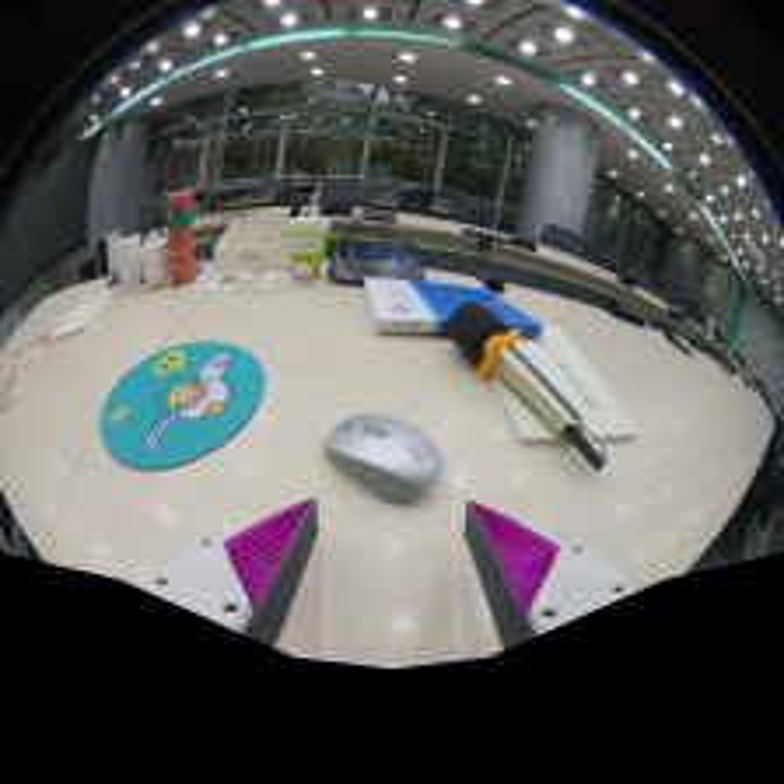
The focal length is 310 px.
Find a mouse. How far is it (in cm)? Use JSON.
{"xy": [390, 460], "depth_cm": 22.4}
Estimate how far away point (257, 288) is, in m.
0.539
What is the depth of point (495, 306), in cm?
54.1
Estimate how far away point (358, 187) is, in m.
2.292
